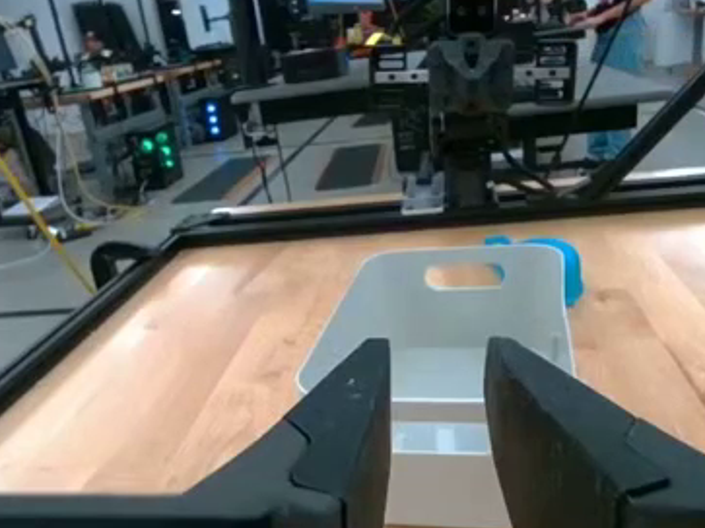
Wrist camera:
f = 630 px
- Tell me the distance between the camera and the spot at pixel (105, 80).
- That's 186.8 inches.
- What distance is there between the spot at pixel (315, 86) and the spot at pixel (690, 86)?
- I'd say 26.4 inches.
- please estimate depth for the spot at pixel (315, 86)
- Depth: 45.3 inches.
- In terms of distance to the camera, which is greater: the spot at pixel (364, 10) or the spot at pixel (350, 517)?
- Farther: the spot at pixel (364, 10)
- What depth would a depth sensor at the camera report for the spot at pixel (401, 268)?
- 18.3 inches, roughly.
- Judge whether the spot at pixel (690, 86) lies more than 19 inches away from the camera. (yes/no)
- Yes.
- For this image, is the spot at pixel (610, 268) less than 40 inches away from the camera? (yes/no)
- Yes.
- Checking: how far is the spot at pixel (105, 80) from the spot at pixel (610, 268)?
- I get 191.0 inches.
